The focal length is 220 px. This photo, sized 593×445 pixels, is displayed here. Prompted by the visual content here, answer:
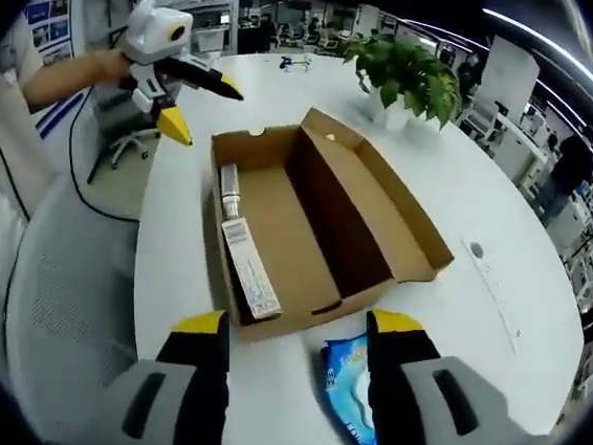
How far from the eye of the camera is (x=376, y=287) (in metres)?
0.19

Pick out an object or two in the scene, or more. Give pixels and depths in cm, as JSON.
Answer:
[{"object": "packet", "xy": [351, 394], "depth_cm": 17.2}]

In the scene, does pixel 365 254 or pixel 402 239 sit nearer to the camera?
pixel 365 254

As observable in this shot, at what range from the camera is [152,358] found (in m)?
0.19

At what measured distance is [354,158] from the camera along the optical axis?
414mm

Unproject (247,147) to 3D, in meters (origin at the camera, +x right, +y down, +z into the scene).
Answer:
(-0.082, -0.127, 0.352)

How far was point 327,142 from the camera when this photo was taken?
36.8 cm

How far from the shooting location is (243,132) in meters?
0.33

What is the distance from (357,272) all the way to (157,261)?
0.898 ft

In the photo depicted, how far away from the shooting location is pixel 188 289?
253mm

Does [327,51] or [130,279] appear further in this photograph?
[327,51]

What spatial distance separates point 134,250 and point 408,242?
425 mm

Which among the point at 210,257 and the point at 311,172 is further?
the point at 311,172

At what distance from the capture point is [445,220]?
37.8 cm

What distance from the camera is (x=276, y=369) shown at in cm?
20.8

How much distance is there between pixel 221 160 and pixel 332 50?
6092 mm

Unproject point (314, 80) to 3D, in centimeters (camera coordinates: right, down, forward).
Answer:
(8.1, -63.0, 82.9)

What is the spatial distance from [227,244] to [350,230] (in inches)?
5.65
